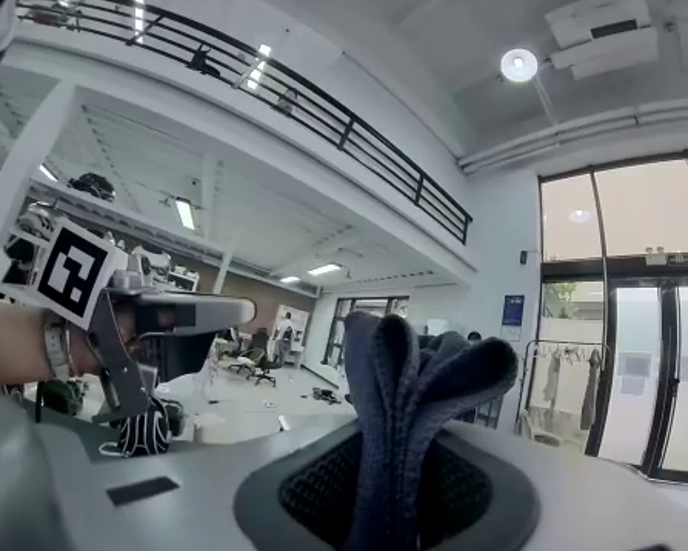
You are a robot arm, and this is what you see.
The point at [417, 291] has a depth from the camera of 170.2in.
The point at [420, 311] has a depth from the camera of 159.4in.
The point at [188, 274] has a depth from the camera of 234.1in.
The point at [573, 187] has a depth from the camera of 98.7in.
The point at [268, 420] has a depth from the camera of 109.2in.
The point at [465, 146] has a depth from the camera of 151.8in.
